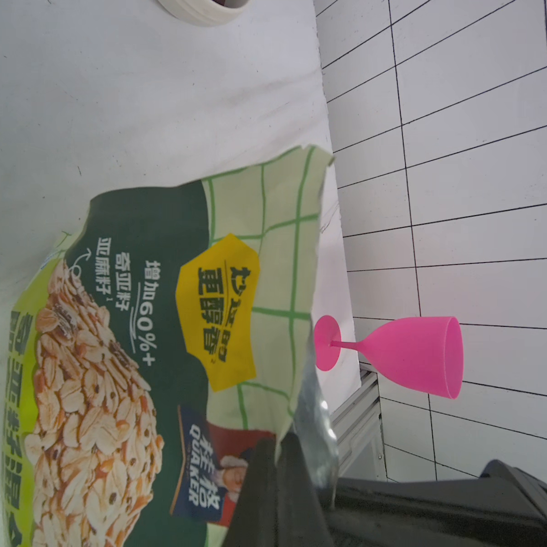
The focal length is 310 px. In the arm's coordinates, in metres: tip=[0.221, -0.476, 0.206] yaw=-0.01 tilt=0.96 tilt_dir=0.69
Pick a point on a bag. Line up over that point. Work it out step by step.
Bag: pixel (160, 317)
Spot straight below the gripper: (76, 367)
Offset right in the image ≈ -0.016 m, after correcting for the viewing angle (in raw pixels, the point is right of the landing spot)
Offset up in the image ≈ 0.038 m
Image right, in the arm's axes = (cos(yaw), sin(yaw)) = (cos(-0.01), sin(-0.01)) = (1.000, -0.010)
Image up, in the arm's axes = (-sin(yaw), cos(yaw)) = (0.010, 1.000)
Move = offset right · image right + offset up · image up = -0.016 · (1.000, -0.010) + 0.038 · (0.010, 1.000) = (-0.016, 0.038) m
New position = tip + move = (0.221, -0.476) + (-0.016, 0.038) = (0.205, -0.438) m
Length of the move = √((-0.016)² + 0.038²) = 0.041 m
Already lined up (within 0.02 m)? 0.041 ≥ 0.02, so no
